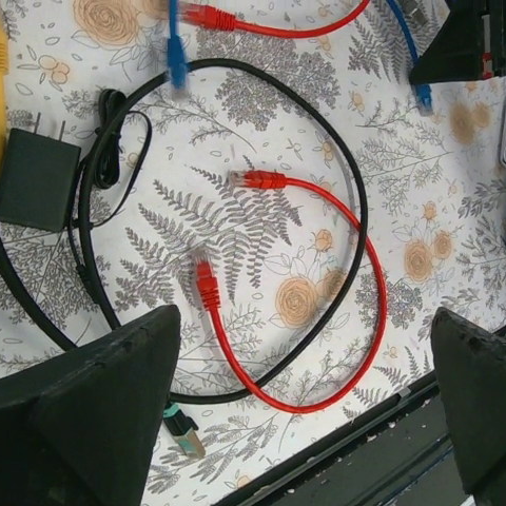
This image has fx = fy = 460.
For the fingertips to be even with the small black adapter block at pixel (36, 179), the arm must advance 0.105 meters.
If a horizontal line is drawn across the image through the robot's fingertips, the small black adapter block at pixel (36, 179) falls above it.
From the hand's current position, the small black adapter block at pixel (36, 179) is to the left.
